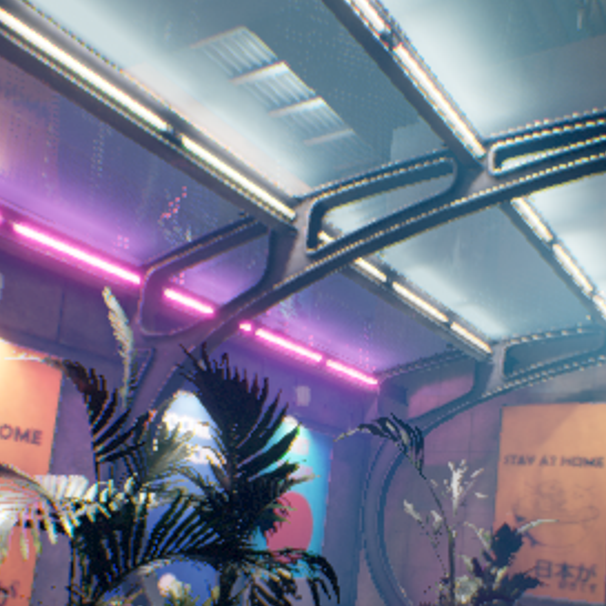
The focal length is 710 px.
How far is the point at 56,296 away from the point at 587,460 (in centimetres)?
1080

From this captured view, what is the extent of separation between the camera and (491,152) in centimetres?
896

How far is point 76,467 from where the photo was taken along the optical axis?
1201 centimetres

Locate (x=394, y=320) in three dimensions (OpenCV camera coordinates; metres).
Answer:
(2.57, 0.61, 19.84)

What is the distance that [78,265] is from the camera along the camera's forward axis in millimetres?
11501

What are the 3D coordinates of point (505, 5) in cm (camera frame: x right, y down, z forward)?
(518, -715, 1926)

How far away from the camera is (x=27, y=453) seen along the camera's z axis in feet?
36.9

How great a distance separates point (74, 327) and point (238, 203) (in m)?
4.13

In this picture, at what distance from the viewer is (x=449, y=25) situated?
66.5ft

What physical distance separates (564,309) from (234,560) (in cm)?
1372

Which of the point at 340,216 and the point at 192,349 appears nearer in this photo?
the point at 192,349

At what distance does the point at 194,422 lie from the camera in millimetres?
13951

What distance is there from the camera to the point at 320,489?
16.8 m

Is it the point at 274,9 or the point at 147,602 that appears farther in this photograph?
the point at 274,9

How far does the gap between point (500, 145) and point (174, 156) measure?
3.85m

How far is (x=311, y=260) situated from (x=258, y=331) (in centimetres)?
428

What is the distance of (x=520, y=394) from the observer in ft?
55.2

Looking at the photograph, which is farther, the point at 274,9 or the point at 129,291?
the point at 274,9

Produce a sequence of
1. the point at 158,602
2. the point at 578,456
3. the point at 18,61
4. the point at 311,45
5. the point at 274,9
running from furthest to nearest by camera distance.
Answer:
the point at 311,45, the point at 274,9, the point at 578,456, the point at 158,602, the point at 18,61

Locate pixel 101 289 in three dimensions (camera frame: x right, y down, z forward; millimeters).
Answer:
(-3286, -69, 12719)

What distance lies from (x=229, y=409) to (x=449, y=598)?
591 cm

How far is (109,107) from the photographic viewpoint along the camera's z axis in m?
8.30

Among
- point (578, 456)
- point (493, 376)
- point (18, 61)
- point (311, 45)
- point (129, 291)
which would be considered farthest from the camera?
point (311, 45)
